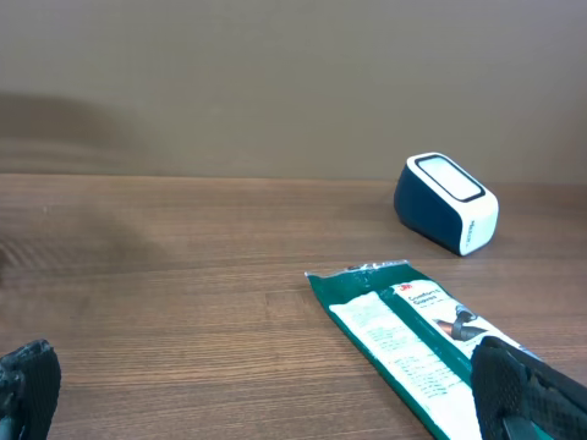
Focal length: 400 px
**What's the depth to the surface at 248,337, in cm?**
Approximately 33.7cm.

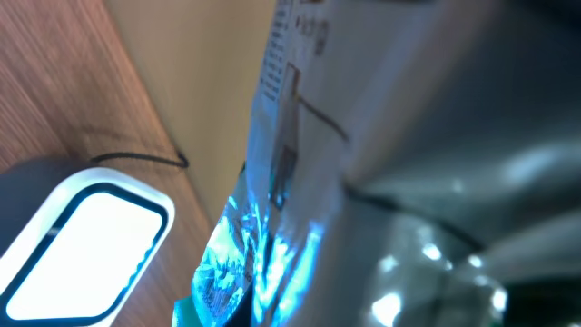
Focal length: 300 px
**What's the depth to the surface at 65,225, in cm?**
Approximately 15.1cm.

